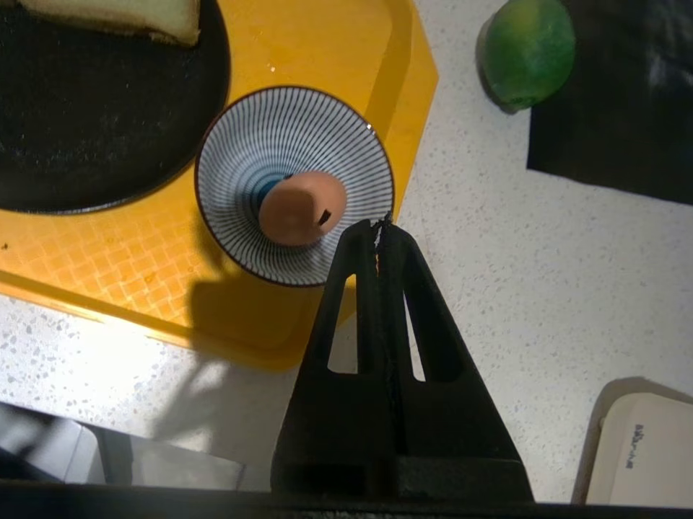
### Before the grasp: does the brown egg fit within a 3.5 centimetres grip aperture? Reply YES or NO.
NO.

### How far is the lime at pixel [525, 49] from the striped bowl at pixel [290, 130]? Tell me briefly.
Around 18.9 centimetres, point to point.

